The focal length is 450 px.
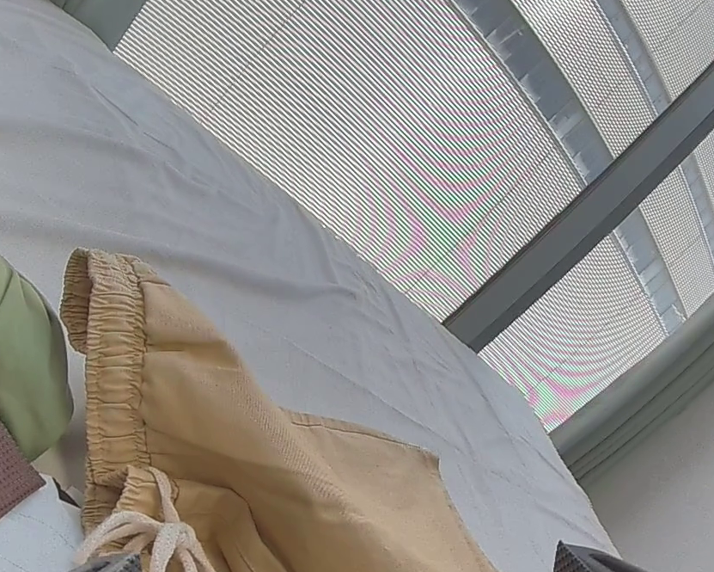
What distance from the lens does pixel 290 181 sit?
1.207 meters

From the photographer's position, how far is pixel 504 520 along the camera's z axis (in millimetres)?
567

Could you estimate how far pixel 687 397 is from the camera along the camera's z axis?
67.98 inches

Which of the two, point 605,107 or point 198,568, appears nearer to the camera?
point 198,568

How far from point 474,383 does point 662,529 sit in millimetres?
1353

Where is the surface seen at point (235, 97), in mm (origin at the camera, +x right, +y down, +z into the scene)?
(-301, -480, 1068)

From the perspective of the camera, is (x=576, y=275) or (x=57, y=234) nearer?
(x=57, y=234)

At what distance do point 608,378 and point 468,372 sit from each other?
103.5 centimetres

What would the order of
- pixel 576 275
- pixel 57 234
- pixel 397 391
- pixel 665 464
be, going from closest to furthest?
pixel 57 234, pixel 397 391, pixel 576 275, pixel 665 464

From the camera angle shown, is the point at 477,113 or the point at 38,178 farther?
the point at 477,113

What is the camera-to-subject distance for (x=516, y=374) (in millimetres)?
1633

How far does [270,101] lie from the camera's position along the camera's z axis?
109.4 centimetres

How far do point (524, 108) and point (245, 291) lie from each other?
112.9 centimetres

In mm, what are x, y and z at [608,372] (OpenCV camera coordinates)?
(1084, 352, 1744)

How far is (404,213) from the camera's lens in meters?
1.337

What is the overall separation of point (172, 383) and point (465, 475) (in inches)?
20.07

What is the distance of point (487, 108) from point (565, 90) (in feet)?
0.919

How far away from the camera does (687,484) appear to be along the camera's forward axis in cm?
156.1

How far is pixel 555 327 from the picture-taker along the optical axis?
1.571 metres

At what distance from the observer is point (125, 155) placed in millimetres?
509

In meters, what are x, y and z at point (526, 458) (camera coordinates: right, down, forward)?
(0.388, 0.384, 0.930)

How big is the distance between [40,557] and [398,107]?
123.1cm

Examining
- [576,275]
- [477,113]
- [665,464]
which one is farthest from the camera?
[665,464]
